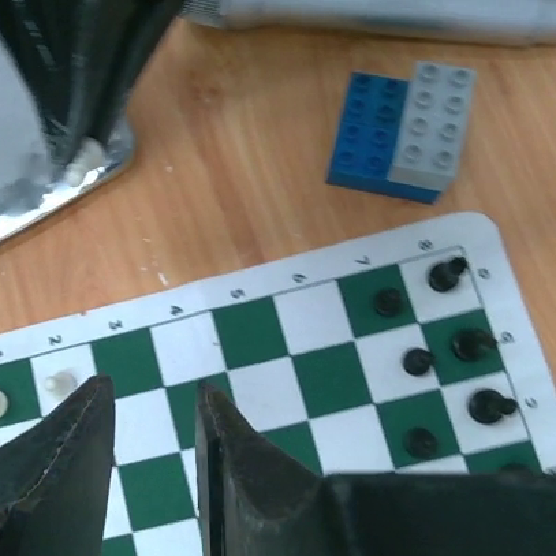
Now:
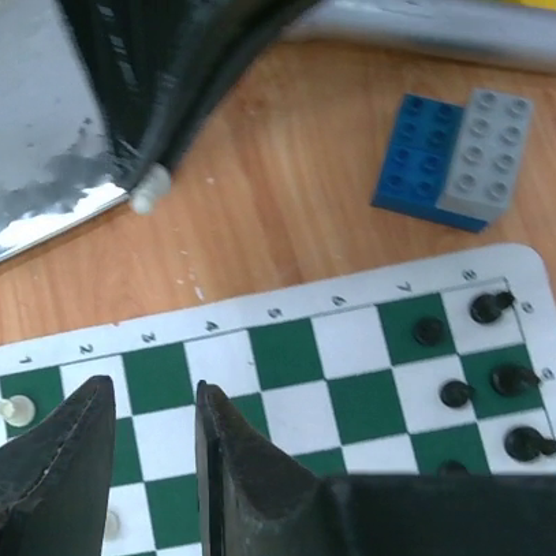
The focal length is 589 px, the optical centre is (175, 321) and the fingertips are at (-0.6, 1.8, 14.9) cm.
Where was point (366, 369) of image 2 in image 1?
[329, 343]
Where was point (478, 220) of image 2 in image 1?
[430, 190]
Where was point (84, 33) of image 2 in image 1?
[4, 21]
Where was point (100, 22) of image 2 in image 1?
[17, 10]
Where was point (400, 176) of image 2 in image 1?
[352, 152]
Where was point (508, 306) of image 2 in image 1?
[464, 272]
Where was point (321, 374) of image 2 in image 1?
[286, 351]
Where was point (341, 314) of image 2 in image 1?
[302, 291]
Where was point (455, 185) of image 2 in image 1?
[403, 156]
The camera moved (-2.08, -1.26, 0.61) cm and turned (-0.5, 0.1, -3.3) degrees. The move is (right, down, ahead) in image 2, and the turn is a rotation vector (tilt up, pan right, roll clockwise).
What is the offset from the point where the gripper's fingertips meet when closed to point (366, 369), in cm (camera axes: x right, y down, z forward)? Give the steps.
Same point in image 1: (329, 343)
Lens distortion: small
With the camera's turn undone = (329, 343) rotated by (0.5, -0.1, 3.3) degrees = (326, 347)
Parallax in x = 326 - 366 = -40 px
Pixels from centre = 326 - 175 = 151 px
Depth = (focal length · move right - pixels from centre · move ahead) / parallax = (589 · (-2.08) - 151 · 0.61) / (-40) = (-1225.12 - 92.11) / (-40) = -1317.23 / (-40) = 32.9 cm
Right of the camera = (x - centre x) · depth / focal length = (366 - 175) · 32.9 / 589 = 10.7 cm
Down from the camera = (y - centre y) · depth / focal length = (369 - 321) · 32.9 / 589 = 2.7 cm
Offset = (right, down, depth) - fingertips = (10.7, 2.7, 32.9) - (-0.6, 1.8, 14.9) = (11.3, 0.9, 18.0) cm
If I closed now, would that point be between the fingertips? no
